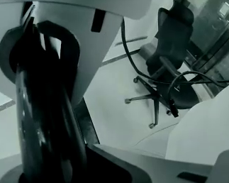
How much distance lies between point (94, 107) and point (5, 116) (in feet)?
3.133

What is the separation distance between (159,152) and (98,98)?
955 millimetres

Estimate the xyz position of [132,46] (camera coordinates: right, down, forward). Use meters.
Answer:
(0.316, -0.701, 1.711)

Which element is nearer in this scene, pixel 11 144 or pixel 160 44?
pixel 11 144

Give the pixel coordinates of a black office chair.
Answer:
(168,73)

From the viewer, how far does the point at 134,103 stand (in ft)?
4.576

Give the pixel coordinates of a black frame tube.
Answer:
[47, 120]

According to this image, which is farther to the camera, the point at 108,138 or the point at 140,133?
the point at 140,133

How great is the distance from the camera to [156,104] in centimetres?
131.7

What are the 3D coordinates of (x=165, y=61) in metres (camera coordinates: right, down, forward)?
(0.414, -0.233, 0.875)

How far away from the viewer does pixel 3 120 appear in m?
0.634

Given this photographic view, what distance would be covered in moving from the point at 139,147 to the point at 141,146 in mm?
28

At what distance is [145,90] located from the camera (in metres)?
1.579

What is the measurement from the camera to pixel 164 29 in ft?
3.311

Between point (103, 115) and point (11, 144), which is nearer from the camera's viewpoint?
point (11, 144)

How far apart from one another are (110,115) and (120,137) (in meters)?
0.258

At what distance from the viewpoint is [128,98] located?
1341 mm

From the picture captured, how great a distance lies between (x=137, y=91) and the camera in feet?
4.964

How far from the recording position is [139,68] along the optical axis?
5.949 feet
